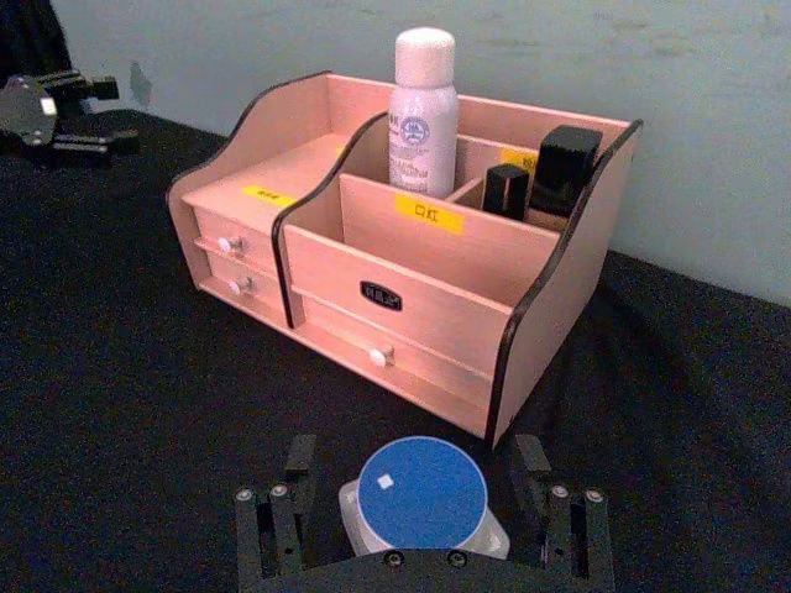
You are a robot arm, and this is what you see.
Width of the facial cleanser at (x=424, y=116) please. ~4.3 cm.
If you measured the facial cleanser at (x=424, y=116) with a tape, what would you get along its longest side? ~9.6 cm.
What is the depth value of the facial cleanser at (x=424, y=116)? ~29.1 cm.
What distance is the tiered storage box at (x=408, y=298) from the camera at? ~27.4 cm.
